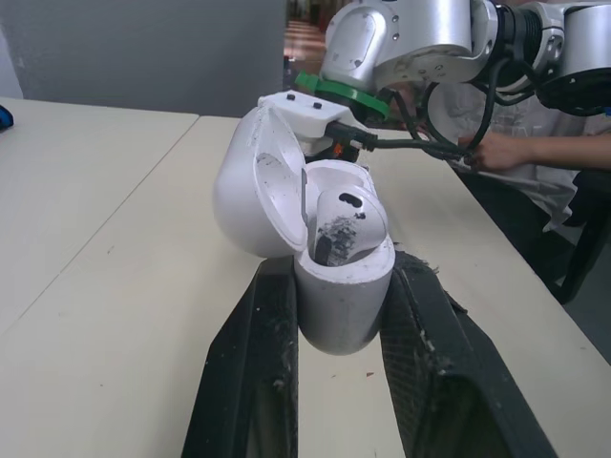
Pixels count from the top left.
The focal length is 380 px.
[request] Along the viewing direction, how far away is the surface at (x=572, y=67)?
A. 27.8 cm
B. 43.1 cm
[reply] A. 27.8 cm
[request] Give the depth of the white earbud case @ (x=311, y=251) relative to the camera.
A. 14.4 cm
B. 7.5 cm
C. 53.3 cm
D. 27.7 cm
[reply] B. 7.5 cm
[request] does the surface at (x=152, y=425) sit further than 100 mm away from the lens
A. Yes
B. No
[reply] A. Yes
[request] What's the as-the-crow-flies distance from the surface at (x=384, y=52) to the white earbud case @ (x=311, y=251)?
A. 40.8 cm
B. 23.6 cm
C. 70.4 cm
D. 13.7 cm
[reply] B. 23.6 cm
